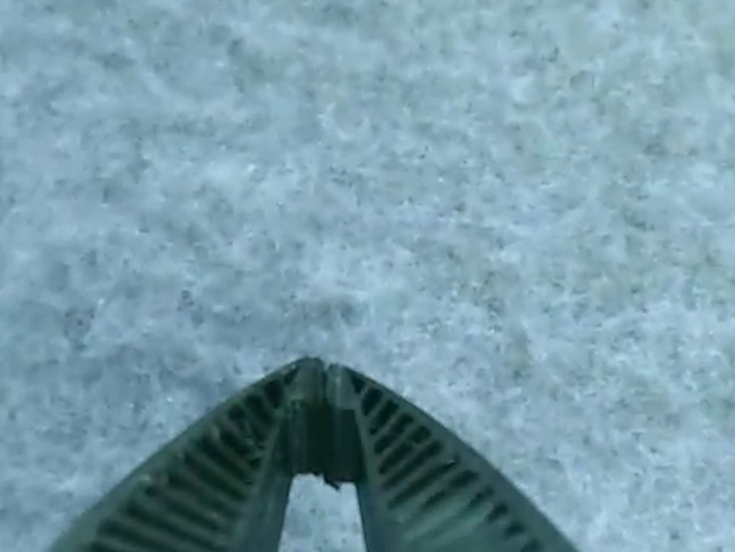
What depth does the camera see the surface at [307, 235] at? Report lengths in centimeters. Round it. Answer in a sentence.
The surface at [307, 235] is at a depth of 14 cm.

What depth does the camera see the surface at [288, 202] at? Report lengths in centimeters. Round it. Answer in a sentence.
The surface at [288, 202] is at a depth of 15 cm.

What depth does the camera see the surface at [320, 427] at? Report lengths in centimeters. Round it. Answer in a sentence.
The surface at [320, 427] is at a depth of 12 cm.

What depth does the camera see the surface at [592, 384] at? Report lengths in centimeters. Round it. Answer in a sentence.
The surface at [592, 384] is at a depth of 14 cm.

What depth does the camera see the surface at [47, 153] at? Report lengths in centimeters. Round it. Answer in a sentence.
The surface at [47, 153] is at a depth of 15 cm.

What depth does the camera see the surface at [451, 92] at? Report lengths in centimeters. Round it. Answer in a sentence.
The surface at [451, 92] is at a depth of 15 cm.

